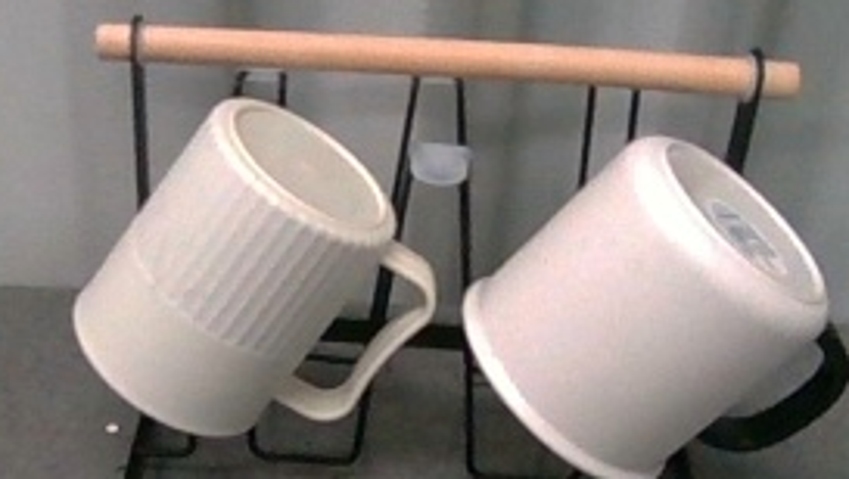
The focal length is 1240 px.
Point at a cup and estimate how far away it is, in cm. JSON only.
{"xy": [265, 228], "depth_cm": 40.2}
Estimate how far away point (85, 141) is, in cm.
58.4
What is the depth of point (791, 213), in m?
0.616
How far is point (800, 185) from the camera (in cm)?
60.8
